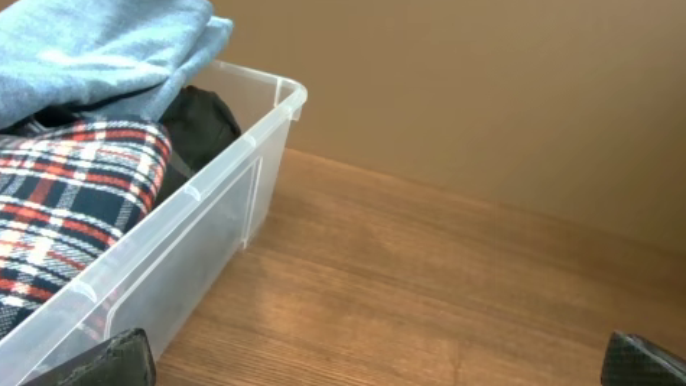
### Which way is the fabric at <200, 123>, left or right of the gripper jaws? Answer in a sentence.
Compared with the jaws, the fabric at <200, 123> is off to the left.

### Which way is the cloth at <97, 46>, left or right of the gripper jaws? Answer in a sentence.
Compared with the jaws, the cloth at <97, 46> is off to the left.

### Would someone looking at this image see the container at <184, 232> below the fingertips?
No.

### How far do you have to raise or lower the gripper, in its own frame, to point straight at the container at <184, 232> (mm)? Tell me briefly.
You'd move 50 mm down.

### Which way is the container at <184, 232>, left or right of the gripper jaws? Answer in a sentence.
Compared with the jaws, the container at <184, 232> is off to the left.

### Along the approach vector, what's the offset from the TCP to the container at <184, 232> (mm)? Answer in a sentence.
Counting only the direction the gripper points, the container at <184, 232> is ahead of the jaw tips by 131 mm.

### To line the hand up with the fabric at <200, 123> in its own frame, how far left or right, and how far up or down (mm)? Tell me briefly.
The gripper should go 162 mm left and 48 mm down.

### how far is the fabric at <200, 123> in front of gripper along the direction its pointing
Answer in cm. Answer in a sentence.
Along where the gripper points, the separation between its tips and the fabric at <200, 123> is 30.5 cm.

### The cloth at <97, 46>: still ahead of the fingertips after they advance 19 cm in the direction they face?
yes

